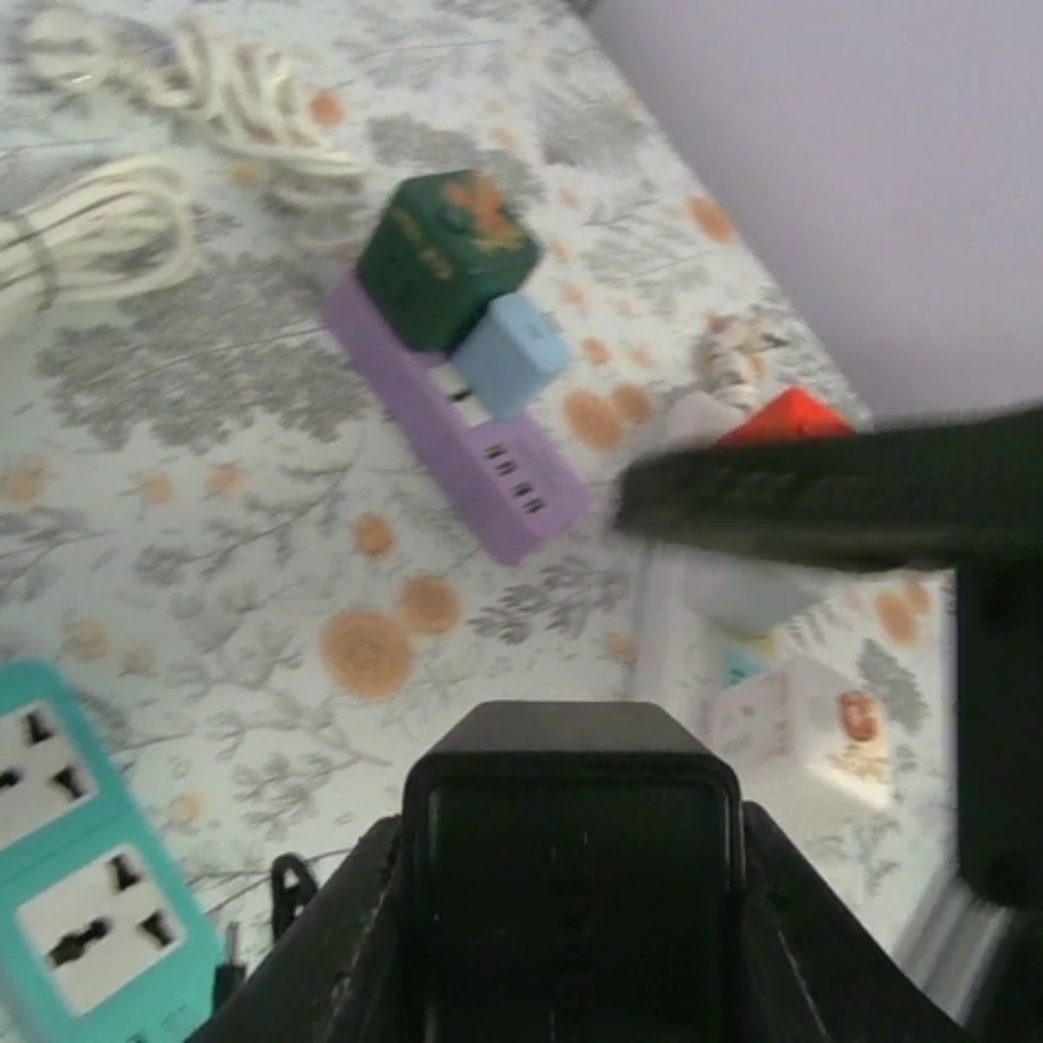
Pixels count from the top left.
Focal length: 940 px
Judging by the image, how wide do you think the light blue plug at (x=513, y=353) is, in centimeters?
4.9cm
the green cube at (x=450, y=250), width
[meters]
0.076m
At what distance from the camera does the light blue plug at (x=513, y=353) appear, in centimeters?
42.3cm
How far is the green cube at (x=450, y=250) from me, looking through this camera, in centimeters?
39.7cm
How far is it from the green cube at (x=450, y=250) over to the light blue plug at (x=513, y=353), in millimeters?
53mm
